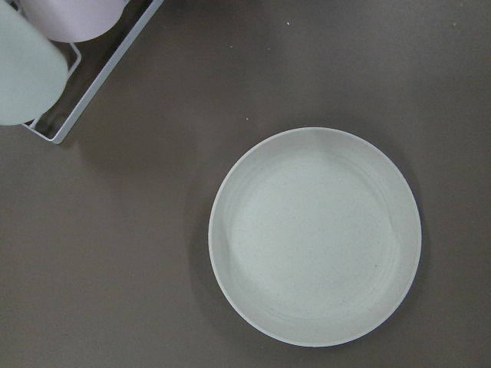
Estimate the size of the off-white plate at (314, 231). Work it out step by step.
True size ~ 20.3 cm
Opposite edges: (314, 127), (314, 346)
Apparent size = 346 - 127 = 219 px
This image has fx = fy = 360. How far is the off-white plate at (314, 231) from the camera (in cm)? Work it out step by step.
Distance = focal length * true size / apparent size = 360 * 20.3 / 219 = 33.4 cm
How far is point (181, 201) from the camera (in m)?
0.353
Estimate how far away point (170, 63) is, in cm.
36.5
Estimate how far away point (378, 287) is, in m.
0.345
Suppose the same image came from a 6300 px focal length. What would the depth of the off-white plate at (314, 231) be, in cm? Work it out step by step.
Distance = focal length * true size / apparent size = 6300 * 20.3 / 219 = 584.0 cm
